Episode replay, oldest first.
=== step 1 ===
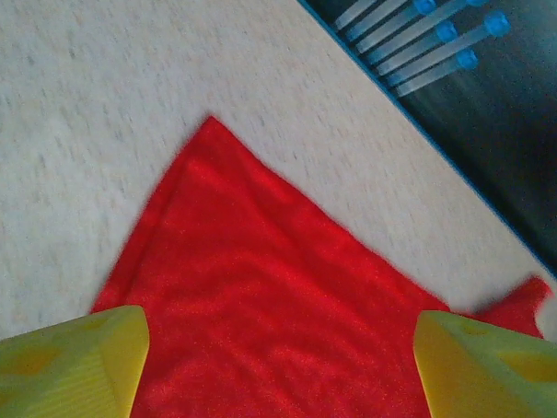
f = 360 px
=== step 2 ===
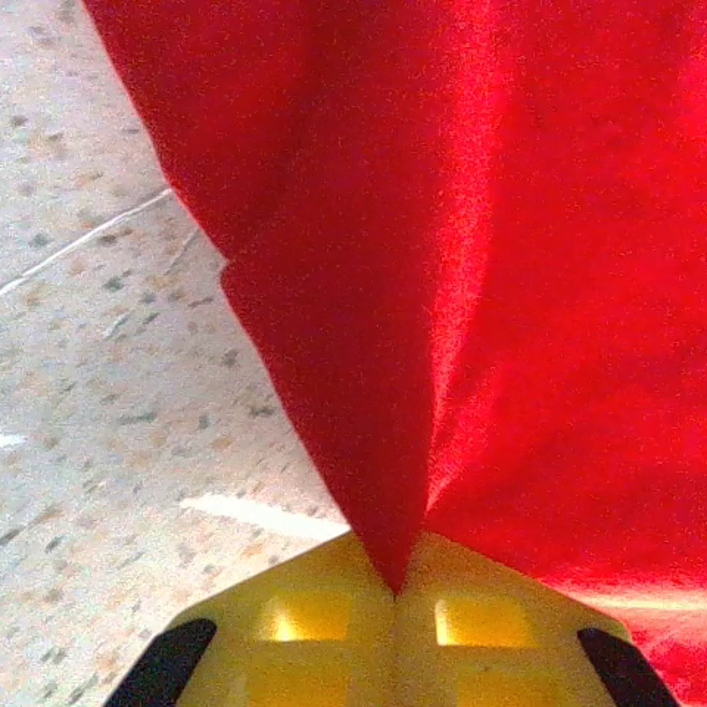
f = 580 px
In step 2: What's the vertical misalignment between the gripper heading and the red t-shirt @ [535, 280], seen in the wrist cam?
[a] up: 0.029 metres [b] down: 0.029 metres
[a] up: 0.029 metres

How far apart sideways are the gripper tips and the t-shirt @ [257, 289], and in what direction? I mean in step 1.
Left: 0.019 metres.

